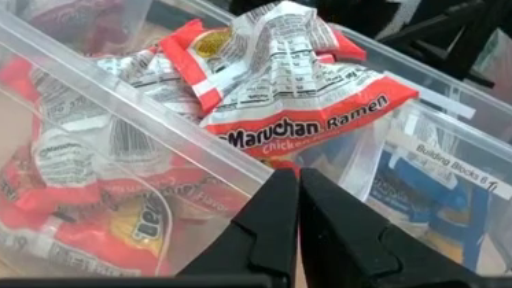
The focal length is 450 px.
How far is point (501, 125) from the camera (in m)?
0.495
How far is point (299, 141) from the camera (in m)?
0.227
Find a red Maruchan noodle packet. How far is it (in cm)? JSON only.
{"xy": [280, 30], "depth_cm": 23.5}
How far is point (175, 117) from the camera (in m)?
0.180
